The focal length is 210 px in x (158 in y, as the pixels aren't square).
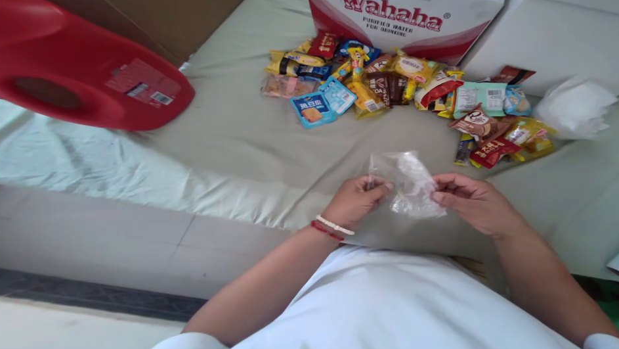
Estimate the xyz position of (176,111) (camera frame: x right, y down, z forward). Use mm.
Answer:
(-244, -164, 476)

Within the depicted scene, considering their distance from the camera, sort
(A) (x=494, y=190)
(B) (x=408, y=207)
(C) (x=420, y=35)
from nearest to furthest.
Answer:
(A) (x=494, y=190), (B) (x=408, y=207), (C) (x=420, y=35)

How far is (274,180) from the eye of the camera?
42.1 cm

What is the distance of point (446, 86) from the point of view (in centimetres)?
32.2

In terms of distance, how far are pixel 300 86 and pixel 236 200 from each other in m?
0.315

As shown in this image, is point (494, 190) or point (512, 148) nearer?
point (494, 190)

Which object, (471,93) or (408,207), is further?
(471,93)

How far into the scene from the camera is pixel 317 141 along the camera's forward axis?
41.7 cm

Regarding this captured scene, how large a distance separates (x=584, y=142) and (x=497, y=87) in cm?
23.8

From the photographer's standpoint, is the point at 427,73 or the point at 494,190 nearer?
the point at 494,190

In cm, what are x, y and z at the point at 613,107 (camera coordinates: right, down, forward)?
(57.8, -16.3, 22.9)

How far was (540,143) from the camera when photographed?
0.290 m

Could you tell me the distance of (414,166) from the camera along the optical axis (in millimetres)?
270

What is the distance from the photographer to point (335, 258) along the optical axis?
40.9cm

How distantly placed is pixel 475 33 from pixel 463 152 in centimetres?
29.2

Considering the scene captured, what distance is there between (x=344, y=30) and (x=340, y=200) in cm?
46.0

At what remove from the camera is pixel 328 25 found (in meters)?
0.397

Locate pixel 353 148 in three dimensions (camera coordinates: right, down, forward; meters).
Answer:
(0.084, -0.066, 0.400)

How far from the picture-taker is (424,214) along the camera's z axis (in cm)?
27.8

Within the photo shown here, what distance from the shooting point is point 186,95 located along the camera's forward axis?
469mm

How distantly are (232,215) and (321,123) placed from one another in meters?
0.270

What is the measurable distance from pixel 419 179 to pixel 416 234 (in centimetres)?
15.3

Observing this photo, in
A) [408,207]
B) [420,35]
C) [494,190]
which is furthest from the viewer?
[420,35]
